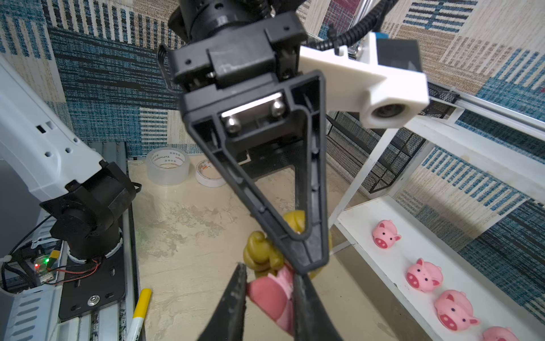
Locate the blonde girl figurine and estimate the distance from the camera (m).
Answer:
(267, 256), 0.097 m

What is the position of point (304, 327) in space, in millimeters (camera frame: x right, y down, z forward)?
(11, 48, 61)

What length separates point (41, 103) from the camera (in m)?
0.219

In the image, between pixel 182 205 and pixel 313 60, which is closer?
pixel 313 60

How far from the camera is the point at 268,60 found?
0.286 feet

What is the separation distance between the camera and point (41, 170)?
20.8cm

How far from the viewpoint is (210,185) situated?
0.517 metres

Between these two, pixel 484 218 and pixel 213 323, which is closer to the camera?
pixel 213 323

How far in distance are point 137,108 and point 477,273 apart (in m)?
0.801

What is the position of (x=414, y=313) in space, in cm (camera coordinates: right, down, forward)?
(17.6, 16.5, 23.2)

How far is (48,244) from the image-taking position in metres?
0.311

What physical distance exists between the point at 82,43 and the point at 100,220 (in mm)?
389

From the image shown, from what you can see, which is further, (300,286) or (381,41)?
(381,41)

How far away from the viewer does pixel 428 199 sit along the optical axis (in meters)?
0.599

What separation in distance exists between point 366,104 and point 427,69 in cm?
63.5

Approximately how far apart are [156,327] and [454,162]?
0.773 meters

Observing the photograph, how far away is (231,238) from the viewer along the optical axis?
42.1 centimetres

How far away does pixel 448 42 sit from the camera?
0.525 metres
